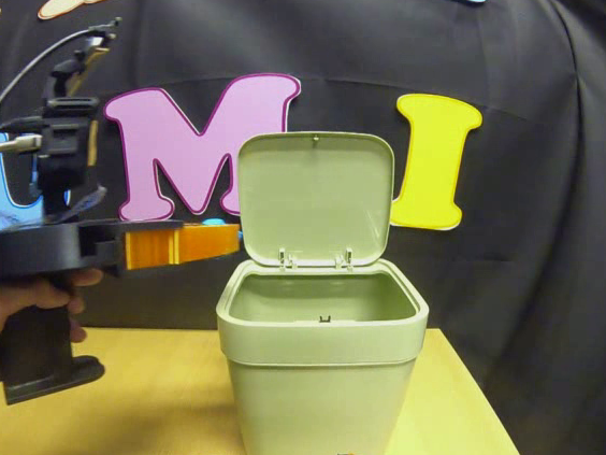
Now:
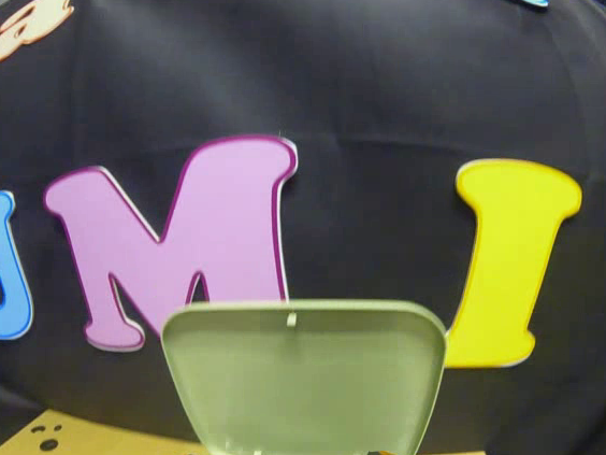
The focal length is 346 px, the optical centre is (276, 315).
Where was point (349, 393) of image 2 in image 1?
[344, 188]
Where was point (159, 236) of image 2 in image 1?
[200, 131]
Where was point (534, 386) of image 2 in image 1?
[469, 258]
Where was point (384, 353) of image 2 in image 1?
[367, 166]
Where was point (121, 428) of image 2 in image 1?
[125, 322]
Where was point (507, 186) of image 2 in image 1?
[430, 108]
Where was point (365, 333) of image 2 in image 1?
[351, 150]
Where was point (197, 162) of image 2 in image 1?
[233, 87]
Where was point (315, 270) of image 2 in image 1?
hidden
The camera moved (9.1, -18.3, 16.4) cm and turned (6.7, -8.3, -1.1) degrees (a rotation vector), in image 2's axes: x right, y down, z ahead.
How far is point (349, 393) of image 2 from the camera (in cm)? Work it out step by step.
Match in image 1: (344, 188)
Lens distortion: too large to triangulate
Depth: about 21.9 cm
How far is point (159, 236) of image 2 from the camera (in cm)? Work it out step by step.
Match in image 1: (200, 131)
Lens distortion: too large to triangulate
Depth: about 37.8 cm
